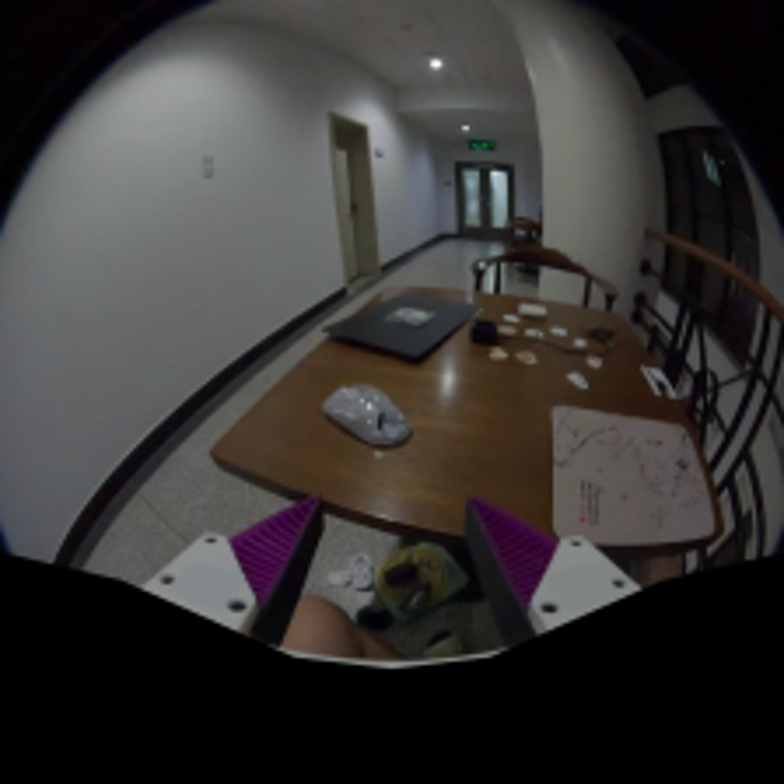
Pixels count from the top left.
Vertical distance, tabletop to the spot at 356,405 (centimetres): 2.3
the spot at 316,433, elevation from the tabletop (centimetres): 0.0
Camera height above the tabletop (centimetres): 26.5
